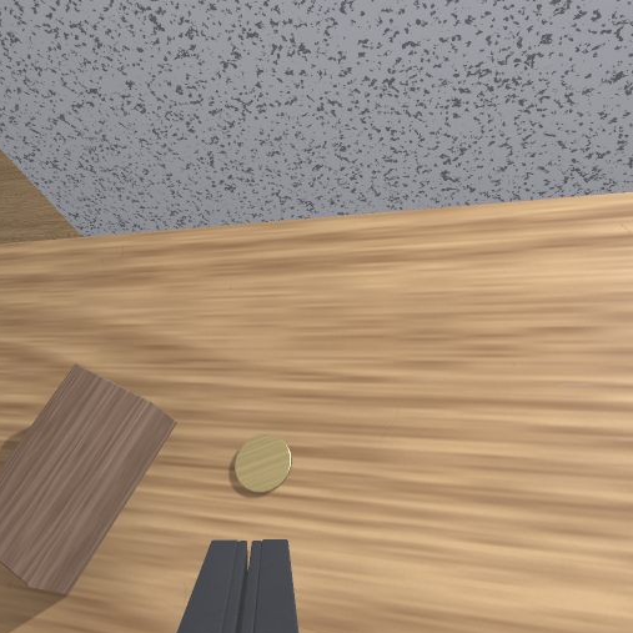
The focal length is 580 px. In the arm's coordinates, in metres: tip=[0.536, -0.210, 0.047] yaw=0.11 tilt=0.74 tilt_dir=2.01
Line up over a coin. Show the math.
Coin: at (264, 463)
Spot straight below the gripper: (332, 615)
Error right in the picture ~ -0.025 m
Error up in the picture ~ 0.056 m
Picture right, in the arm's axes = (cos(yaw), sin(yaw)) = (cos(0.11), sin(0.11)) = (0.994, 0.110)
Picture up, in the arm's axes = (-sin(yaw), cos(yaw)) = (-0.110, 0.994)
Move = error right * picture right + error up * picture up = -0.025 * (0.994, 0.110) + 0.056 * (-0.110, 0.994) = (-0.031, 0.053) m
Target = tip + move = (0.536, -0.210) + (-0.031, 0.053) = (0.505, -0.157) m
Length of the move = sqrt((-0.031)**2 + 0.053**2) = 0.061 m
Lined up already (within 0.02 m)? 0.061 >= 0.02, so no
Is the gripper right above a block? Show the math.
Block: at (68, 480)
Spot straight below the gripper: (332, 615)
Error right in the picture ~ -0.099 m
Error up in the picture ~ 0.051 m
Picture right, in the arm's axes = (cos(yaw), sin(yaw)) = (cos(0.11), sin(0.11)) = (0.994, 0.110)
Picture up, in the arm's axes = (-sin(yaw), cos(yaw)) = (-0.110, 0.994)
Move = error right * picture right + error up * picture up = -0.099 * (0.994, 0.110) + 0.051 * (-0.110, 0.994) = (-0.104, 0.040) m
Target = tip + move = (0.536, -0.210) + (-0.104, 0.040) = (0.432, -0.170) m
Length of the move = sqrt((-0.104)**2 + 0.040**2) = 0.111 m
Lined up (within 0.02 m)? 0.111 >= 0.02, so no
